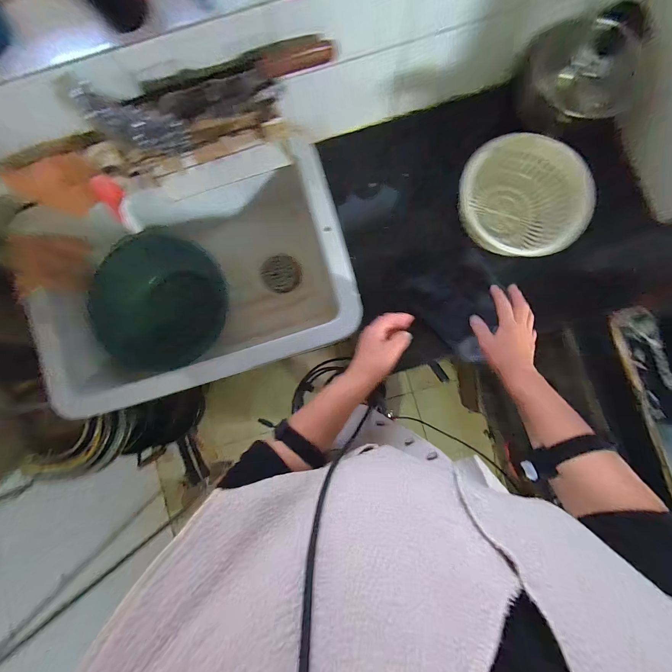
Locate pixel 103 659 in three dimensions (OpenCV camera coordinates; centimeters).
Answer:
(-10.1, 14.1, 12.3)

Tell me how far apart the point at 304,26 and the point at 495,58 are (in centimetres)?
35.1

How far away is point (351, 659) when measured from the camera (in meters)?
0.138

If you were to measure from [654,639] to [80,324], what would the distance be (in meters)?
0.854

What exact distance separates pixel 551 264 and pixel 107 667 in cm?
75.1

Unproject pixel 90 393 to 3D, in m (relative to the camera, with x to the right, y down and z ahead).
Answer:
(-0.521, 0.121, 0.601)

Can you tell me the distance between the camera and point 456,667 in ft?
0.432

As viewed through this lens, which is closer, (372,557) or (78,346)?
(372,557)

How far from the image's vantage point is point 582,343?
1.801 ft

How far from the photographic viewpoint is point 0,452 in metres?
0.584

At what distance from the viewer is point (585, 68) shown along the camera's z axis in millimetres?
480

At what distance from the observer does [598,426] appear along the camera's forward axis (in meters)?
0.530

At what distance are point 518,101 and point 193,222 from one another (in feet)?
2.239

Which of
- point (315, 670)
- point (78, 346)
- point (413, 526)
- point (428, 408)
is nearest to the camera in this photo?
point (315, 670)

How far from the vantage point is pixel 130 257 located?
653 mm

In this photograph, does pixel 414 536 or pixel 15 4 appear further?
pixel 15 4

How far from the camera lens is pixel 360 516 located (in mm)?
214

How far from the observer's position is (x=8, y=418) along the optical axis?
569 millimetres

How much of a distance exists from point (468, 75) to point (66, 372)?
37.40 inches

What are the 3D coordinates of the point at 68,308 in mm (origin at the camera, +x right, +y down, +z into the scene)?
(-542, -55, 574)

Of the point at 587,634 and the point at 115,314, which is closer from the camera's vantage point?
the point at 587,634

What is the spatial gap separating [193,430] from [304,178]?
109.3cm

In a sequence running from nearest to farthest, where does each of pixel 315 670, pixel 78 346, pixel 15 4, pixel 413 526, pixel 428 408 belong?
pixel 315 670, pixel 413 526, pixel 15 4, pixel 78 346, pixel 428 408
